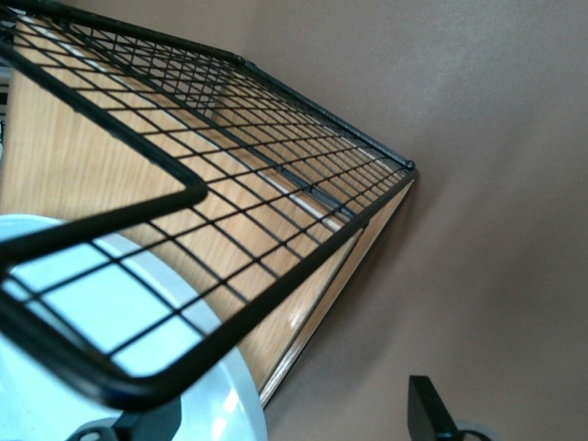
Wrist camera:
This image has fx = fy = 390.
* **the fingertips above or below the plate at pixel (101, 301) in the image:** below
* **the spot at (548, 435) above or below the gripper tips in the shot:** below
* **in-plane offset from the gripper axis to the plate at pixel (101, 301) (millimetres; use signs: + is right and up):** (-92, 30)
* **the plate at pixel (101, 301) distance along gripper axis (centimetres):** 2.0
